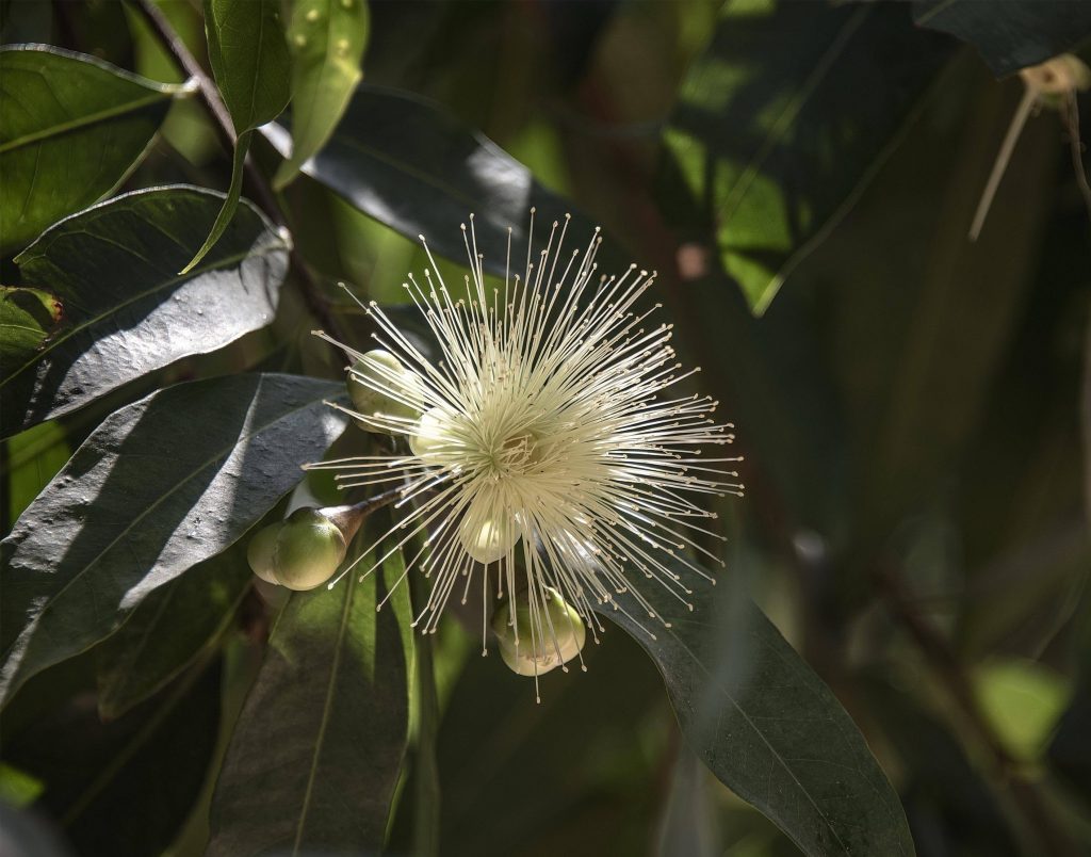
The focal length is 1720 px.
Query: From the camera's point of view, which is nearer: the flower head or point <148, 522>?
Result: point <148, 522>
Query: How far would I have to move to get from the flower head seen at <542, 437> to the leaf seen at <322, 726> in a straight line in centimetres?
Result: 6.6 cm
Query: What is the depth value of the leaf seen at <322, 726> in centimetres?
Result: 29.7 cm
